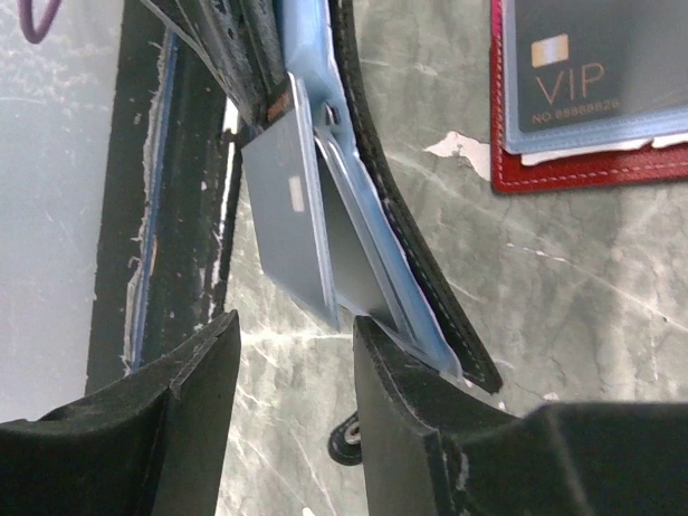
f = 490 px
Input: Gripper's trailing side when heading for the blue-grey credit card @ (x=630, y=69), camera view: left or right?
Output: left
Input: If I poke the blue-grey credit card @ (x=630, y=69) on its right side, will it slide toward the centre of the photo?
Output: yes
